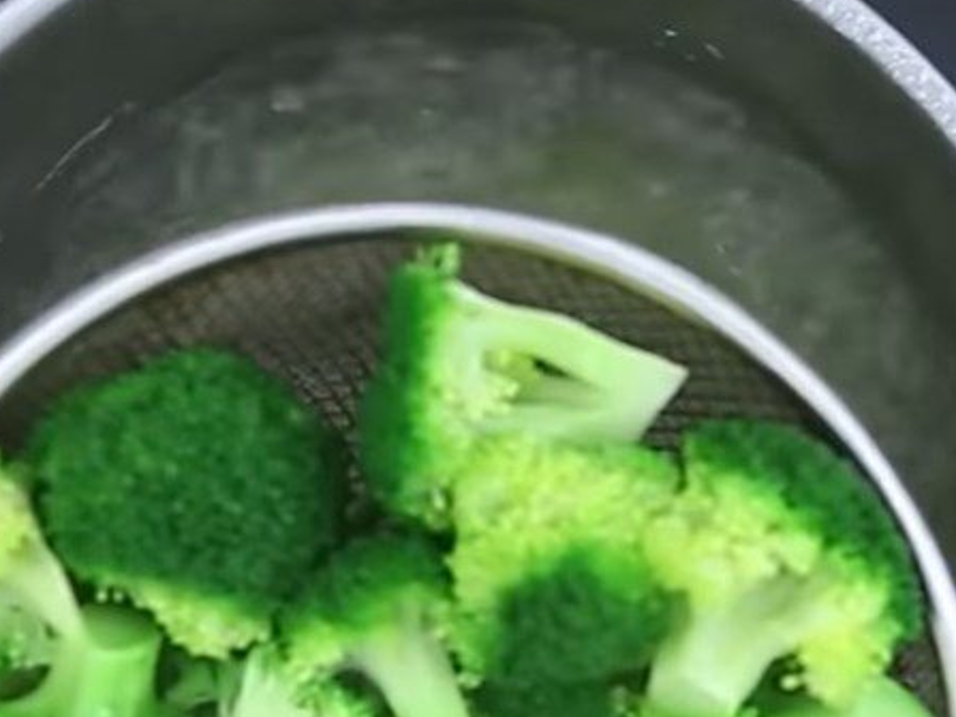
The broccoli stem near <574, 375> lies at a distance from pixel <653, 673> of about 53 mm.
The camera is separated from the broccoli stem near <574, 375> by 554 mm.
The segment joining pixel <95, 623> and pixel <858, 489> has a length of 135 mm.
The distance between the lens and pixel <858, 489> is 534 mm.
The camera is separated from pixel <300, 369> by 583 mm.
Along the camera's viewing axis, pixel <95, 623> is 563 mm out.
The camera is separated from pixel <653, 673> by 552 mm.
